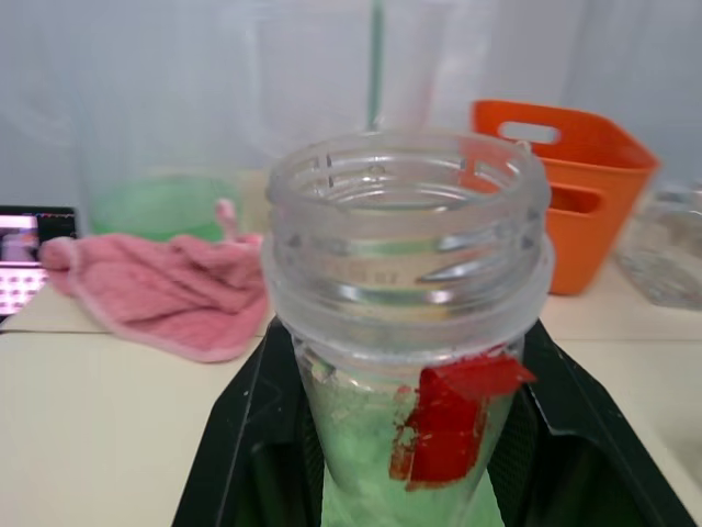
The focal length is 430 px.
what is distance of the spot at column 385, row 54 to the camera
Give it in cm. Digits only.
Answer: 39.3
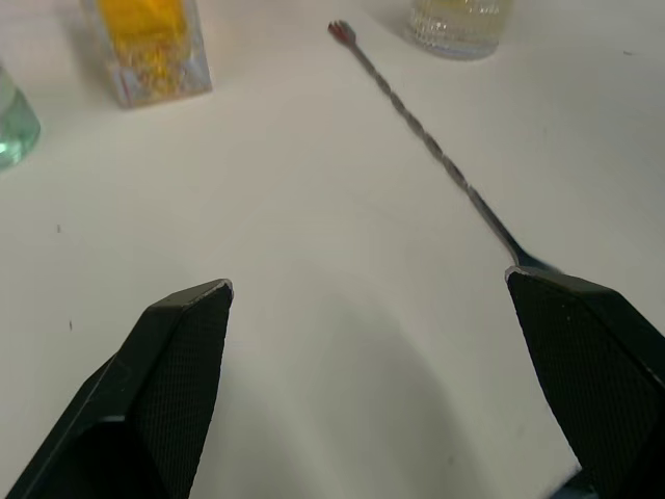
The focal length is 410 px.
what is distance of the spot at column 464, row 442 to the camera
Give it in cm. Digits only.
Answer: 12.8
